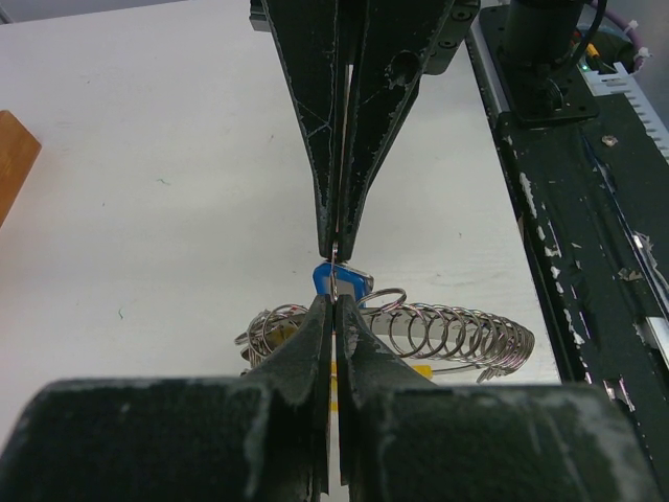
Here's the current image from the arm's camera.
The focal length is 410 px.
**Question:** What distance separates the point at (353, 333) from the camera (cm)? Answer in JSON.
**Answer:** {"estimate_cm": 10.3}

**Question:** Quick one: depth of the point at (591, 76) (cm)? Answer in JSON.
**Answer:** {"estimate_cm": 38.7}

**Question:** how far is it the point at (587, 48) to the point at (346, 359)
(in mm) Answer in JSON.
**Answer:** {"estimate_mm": 471}

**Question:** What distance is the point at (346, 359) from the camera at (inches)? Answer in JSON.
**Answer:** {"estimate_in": 3.4}

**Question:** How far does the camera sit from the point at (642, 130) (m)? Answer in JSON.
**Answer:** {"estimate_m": 0.339}

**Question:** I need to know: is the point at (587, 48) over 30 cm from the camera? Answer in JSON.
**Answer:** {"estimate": true}

